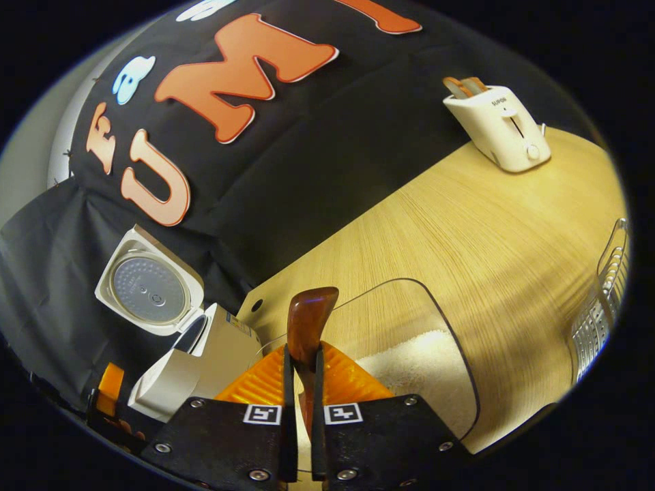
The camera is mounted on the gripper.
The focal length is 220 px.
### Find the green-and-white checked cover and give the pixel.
Green-and-white checked cover not found.

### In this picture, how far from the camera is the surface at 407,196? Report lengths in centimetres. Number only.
49.9

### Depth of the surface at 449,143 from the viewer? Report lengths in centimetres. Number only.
42.6

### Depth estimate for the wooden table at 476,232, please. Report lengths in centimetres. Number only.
27.6

